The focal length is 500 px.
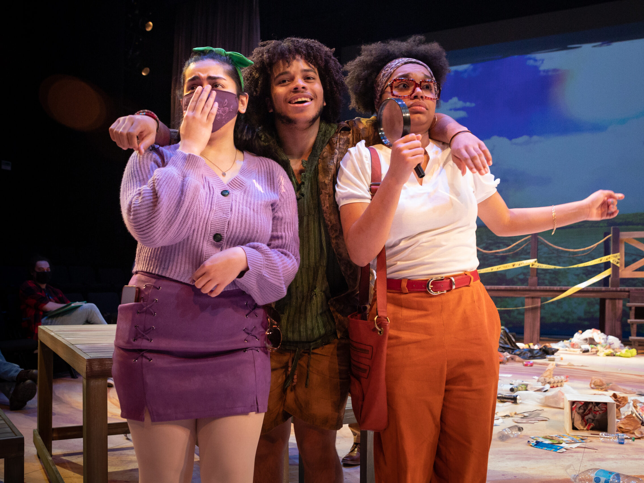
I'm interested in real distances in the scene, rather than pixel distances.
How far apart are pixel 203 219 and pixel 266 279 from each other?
202mm

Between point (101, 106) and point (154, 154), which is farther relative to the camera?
point (101, 106)

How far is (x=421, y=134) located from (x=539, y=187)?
65.3 feet

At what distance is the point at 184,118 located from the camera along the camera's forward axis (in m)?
1.20

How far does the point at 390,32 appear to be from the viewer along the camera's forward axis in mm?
7025

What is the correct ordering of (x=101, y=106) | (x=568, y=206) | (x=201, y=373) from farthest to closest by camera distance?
(x=101, y=106), (x=568, y=206), (x=201, y=373)

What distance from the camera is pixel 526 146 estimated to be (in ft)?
78.0

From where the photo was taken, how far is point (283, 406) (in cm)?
152

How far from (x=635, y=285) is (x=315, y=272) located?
1973 cm

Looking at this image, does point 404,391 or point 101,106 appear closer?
point 404,391

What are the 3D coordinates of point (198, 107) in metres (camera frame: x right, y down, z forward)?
(-0.30, -0.32, 1.19)

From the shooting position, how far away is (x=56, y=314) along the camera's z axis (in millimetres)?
4706

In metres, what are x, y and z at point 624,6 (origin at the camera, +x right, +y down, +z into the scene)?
(3.94, -3.06, 6.55)

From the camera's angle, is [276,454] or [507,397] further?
[507,397]

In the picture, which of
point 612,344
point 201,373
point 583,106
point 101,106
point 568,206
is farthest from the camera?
point 583,106

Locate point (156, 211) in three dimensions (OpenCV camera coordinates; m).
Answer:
(-0.36, -0.06, 1.07)

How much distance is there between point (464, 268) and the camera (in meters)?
1.36

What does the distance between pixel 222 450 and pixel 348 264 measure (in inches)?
24.8

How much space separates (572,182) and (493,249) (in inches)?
146

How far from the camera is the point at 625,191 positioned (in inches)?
707

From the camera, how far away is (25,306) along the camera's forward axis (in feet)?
15.6

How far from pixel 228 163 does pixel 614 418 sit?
10.5ft

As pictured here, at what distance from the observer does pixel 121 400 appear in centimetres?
112
